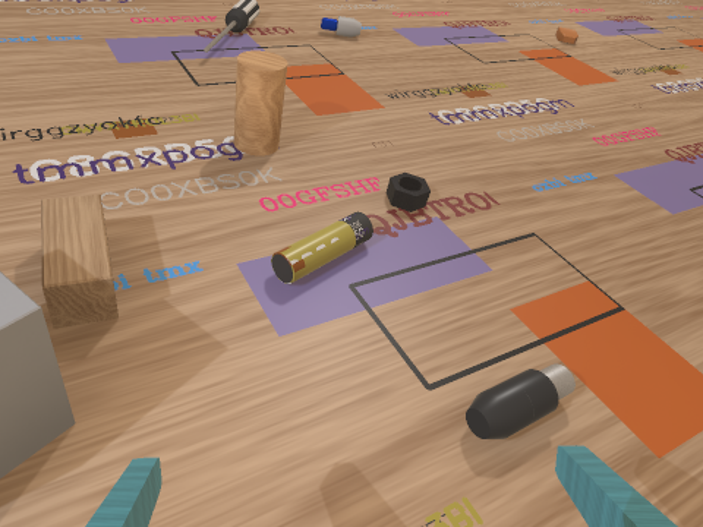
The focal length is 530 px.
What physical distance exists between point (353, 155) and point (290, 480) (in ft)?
0.653

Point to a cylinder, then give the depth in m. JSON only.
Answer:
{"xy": [259, 101], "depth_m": 0.271}

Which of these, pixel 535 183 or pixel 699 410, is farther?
pixel 535 183

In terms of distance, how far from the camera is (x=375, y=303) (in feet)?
0.729

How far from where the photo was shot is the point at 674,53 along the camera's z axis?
591 millimetres

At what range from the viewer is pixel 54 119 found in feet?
0.928

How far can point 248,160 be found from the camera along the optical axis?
287 mm

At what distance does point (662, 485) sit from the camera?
0.603 feet

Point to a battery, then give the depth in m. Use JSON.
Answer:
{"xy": [321, 248], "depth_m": 0.223}

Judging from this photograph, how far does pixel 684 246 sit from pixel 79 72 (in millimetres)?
371

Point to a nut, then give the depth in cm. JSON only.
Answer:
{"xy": [404, 196], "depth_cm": 27.3}

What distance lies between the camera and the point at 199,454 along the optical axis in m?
0.159

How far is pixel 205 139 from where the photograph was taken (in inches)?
11.60

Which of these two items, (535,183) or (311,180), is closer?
(311,180)

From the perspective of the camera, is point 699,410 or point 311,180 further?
point 311,180

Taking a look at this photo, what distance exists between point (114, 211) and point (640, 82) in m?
0.472

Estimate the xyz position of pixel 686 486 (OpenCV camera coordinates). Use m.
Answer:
(0.111, 0.074, 0.185)

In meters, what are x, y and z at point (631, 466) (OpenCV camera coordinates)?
(0.095, 0.069, 0.187)

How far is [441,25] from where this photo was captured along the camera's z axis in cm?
53.0

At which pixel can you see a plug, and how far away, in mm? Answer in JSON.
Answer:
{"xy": [519, 401], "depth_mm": 178}

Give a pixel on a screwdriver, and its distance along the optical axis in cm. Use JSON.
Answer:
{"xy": [237, 19], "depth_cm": 41.3}

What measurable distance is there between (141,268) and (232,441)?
86 millimetres
